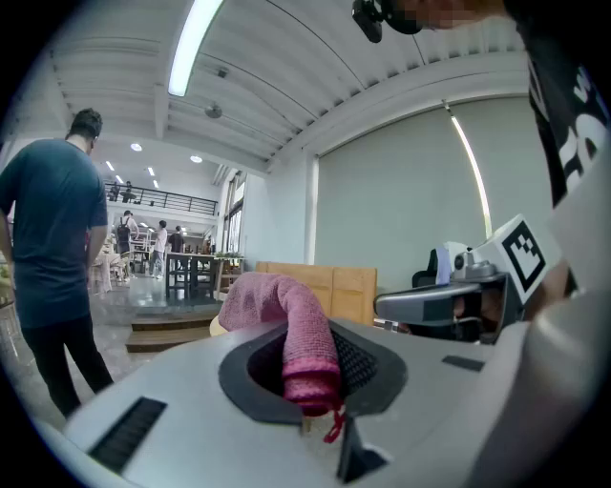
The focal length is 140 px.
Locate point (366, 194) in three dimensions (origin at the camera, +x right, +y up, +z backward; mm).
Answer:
(640, 526, -1426)

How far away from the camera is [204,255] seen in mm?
2281

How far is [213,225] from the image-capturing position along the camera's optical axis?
5.53m

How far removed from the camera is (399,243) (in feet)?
3.80

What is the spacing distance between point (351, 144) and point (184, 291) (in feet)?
11.54

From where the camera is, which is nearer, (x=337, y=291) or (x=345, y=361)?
(x=345, y=361)

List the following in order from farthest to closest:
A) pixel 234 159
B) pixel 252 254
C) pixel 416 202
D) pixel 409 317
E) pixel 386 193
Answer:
pixel 252 254, pixel 234 159, pixel 386 193, pixel 416 202, pixel 409 317

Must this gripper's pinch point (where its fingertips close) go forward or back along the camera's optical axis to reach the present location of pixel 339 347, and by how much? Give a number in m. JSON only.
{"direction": "back", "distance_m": 0.037}

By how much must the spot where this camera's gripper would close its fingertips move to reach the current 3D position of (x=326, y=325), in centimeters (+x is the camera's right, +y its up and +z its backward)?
(0.4, 0.4, 3.0)

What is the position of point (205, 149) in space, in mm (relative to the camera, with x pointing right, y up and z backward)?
(-1619, 1534, -1782)

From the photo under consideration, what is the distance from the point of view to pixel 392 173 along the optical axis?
1.23m

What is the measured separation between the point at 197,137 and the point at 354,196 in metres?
2.58

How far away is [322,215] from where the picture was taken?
1824 millimetres

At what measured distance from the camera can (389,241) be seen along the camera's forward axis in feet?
4.00

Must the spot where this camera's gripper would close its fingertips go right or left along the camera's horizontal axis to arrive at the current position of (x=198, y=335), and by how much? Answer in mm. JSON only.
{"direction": "left", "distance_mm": 1330}

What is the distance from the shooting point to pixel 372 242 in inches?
52.51

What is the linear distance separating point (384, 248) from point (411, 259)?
0.27 meters

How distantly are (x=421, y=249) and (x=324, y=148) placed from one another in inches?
71.94

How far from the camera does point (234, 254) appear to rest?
2459mm

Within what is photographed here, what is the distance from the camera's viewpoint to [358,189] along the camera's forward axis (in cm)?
149.6

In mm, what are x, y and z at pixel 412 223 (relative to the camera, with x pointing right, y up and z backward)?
(936, 180, -1086)

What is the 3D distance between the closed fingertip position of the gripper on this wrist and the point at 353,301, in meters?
1.20

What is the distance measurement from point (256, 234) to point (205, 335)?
1899 mm

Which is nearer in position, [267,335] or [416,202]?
[267,335]

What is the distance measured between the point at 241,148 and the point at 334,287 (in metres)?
2.69

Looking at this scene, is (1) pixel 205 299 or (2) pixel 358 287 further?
(1) pixel 205 299

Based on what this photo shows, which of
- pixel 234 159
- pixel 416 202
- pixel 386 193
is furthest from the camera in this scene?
pixel 234 159
